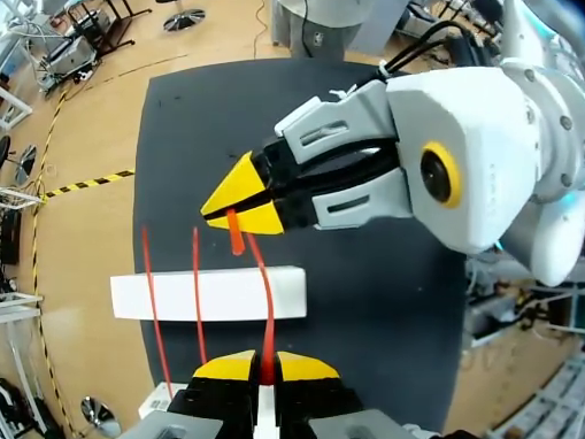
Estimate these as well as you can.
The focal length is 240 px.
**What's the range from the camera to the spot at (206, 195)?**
approximately 41.2 centimeters

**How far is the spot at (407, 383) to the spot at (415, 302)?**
approximately 18.2 centimeters

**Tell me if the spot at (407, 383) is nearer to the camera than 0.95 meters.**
yes

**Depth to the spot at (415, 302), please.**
approximately 42.1 centimeters

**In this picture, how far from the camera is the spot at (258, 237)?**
approximately 41.0 centimeters

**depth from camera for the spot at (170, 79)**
approximately 44.9 centimeters

